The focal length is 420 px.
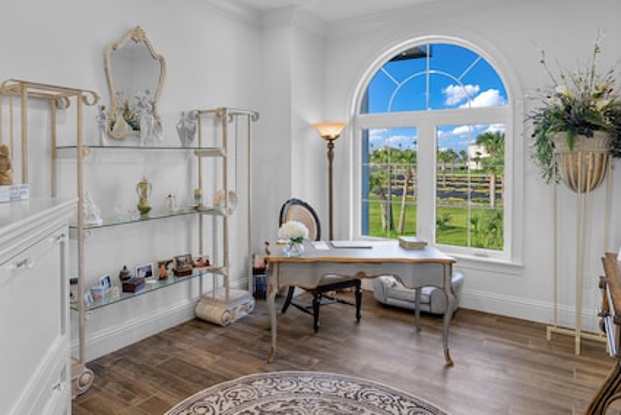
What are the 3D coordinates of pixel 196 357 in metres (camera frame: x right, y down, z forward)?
(-0.86, 1.10, 3.14)

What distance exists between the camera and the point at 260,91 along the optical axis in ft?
15.1

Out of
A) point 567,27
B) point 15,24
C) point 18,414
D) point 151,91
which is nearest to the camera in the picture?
point 18,414

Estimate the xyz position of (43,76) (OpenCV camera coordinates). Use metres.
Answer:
(-1.78, -0.87, 2.53)

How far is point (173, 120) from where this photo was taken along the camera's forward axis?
139 inches

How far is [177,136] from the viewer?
3568 millimetres

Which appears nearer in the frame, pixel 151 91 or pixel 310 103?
pixel 151 91

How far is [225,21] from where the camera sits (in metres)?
4.05

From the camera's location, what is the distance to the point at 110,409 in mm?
2436

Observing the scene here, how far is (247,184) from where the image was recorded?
441cm

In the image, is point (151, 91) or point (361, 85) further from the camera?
point (361, 85)

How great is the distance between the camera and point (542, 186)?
411cm

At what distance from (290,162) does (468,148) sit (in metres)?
1.82

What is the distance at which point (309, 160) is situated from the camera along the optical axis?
4.86 metres

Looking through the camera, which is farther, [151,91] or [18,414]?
[151,91]

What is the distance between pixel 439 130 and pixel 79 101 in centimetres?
356

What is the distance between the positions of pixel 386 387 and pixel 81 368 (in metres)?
1.93

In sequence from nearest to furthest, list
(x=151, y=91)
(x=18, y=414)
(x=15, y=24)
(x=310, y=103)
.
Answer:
1. (x=18, y=414)
2. (x=15, y=24)
3. (x=151, y=91)
4. (x=310, y=103)

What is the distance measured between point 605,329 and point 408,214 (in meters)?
2.62

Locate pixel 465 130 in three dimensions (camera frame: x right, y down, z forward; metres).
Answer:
(1.55, -0.81, 4.52)

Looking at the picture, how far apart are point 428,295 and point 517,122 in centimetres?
182

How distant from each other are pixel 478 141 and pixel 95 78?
3.63m

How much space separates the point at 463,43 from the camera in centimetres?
437
